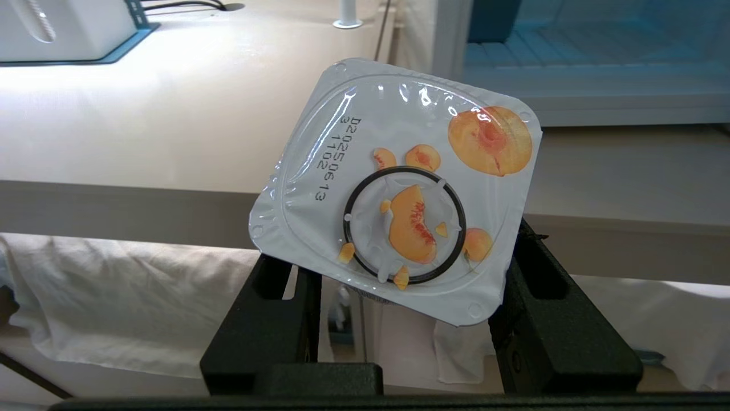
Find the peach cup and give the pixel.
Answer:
(400, 182)

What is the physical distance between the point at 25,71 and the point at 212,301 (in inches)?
19.07

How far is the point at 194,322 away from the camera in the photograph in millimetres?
739

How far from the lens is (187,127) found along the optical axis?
0.458 m

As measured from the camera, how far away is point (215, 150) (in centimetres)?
41.9

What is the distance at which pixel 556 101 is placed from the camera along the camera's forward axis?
0.396 m

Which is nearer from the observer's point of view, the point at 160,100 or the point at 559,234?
the point at 559,234

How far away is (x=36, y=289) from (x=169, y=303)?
0.297 metres

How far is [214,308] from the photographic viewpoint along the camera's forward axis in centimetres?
71.7

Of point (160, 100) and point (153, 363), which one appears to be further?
point (153, 363)

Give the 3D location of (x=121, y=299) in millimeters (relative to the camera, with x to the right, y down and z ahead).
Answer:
(-501, 189, 759)

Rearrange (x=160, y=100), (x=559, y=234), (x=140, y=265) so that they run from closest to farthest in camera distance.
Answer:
(x=559, y=234) < (x=160, y=100) < (x=140, y=265)

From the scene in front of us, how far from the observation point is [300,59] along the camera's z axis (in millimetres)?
600

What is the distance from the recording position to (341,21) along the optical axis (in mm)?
703

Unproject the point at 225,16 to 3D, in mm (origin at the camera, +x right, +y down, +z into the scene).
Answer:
(-292, -397, 772)

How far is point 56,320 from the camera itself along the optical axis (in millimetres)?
793

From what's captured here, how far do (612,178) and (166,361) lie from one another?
2.729ft

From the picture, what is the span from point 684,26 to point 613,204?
0.306 meters
